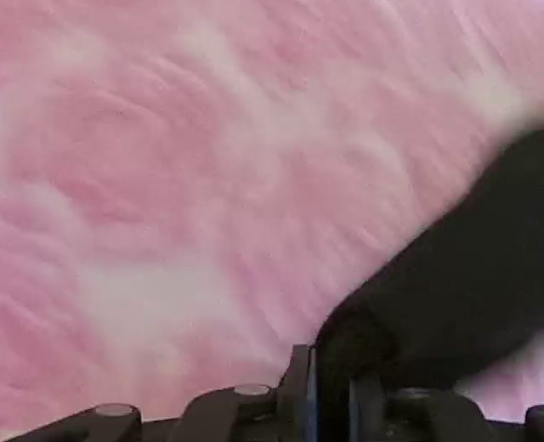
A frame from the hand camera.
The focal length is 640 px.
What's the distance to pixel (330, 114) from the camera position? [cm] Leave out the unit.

41.2

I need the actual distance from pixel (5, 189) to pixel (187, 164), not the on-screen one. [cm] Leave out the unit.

10.7

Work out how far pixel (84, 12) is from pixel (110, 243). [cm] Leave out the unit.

15.7

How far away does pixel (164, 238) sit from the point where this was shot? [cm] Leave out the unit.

35.2

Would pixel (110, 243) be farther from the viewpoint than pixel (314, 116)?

nope

